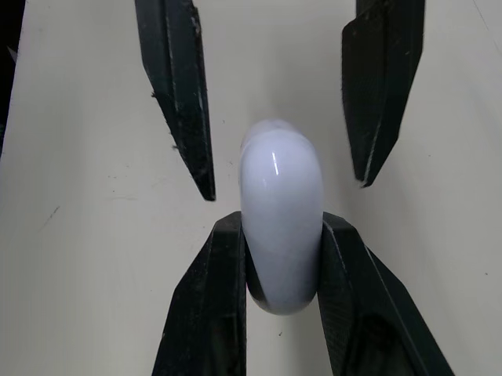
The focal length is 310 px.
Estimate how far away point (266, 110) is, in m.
0.22
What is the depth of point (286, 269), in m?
0.07
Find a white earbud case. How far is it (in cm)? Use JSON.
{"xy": [281, 197], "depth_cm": 6.8}
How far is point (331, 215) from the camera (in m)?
0.09
